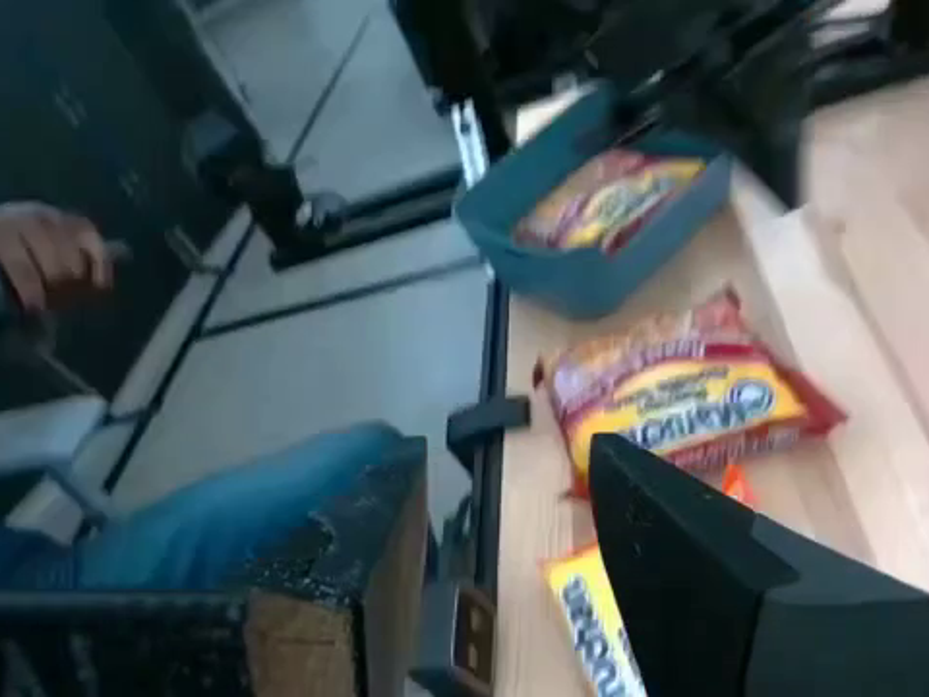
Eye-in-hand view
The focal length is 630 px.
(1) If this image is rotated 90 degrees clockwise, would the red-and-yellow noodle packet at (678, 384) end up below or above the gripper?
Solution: below
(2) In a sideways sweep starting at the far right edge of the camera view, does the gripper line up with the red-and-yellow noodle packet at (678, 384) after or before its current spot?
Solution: before
